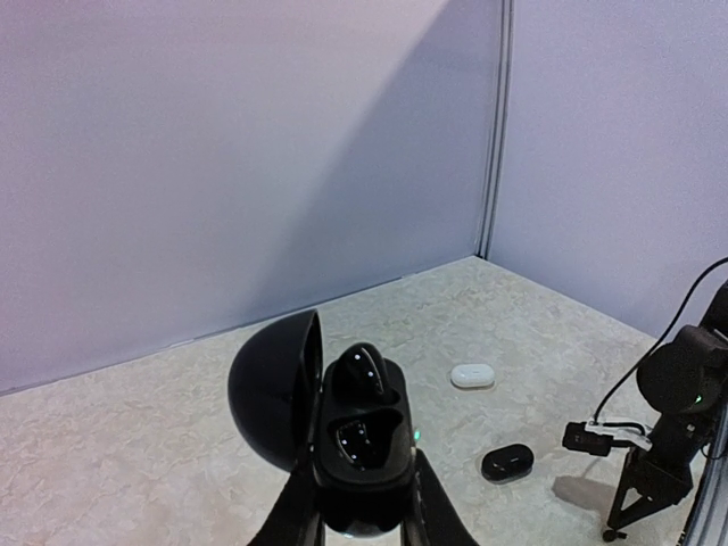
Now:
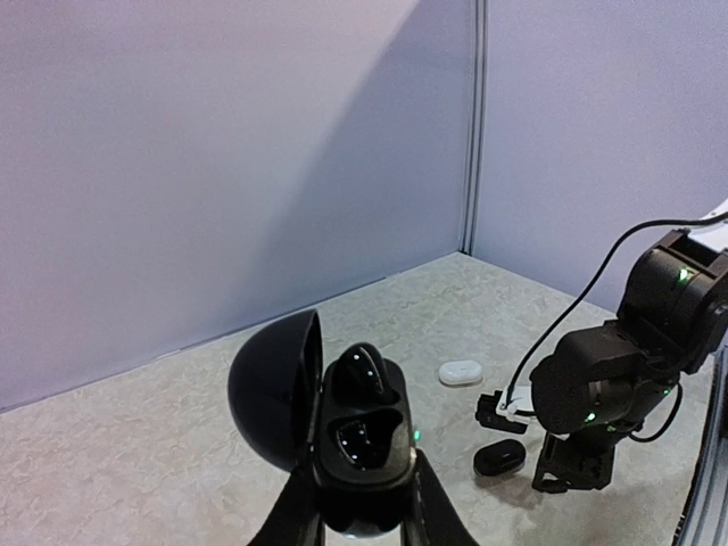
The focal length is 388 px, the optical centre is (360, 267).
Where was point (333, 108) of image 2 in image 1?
[358, 106]
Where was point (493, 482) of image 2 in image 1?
[500, 486]
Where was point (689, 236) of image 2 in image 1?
moved
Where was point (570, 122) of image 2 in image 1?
[591, 131]
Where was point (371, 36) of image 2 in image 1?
[397, 37]
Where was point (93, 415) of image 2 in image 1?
[104, 400]
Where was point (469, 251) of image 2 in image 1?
[485, 256]
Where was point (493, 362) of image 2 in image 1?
[505, 366]
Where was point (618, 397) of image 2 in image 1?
moved
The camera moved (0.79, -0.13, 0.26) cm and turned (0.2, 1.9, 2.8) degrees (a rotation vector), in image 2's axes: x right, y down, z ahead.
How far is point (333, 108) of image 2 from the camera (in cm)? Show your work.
Same point in image 1: (358, 106)
Lens distortion: too large to triangulate
Depth by eye ~ 66.5 cm
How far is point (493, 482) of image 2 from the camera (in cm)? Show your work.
Same point in image 1: (500, 486)
Lens distortion: too large to triangulate
Depth by eye ~ 37.5 cm
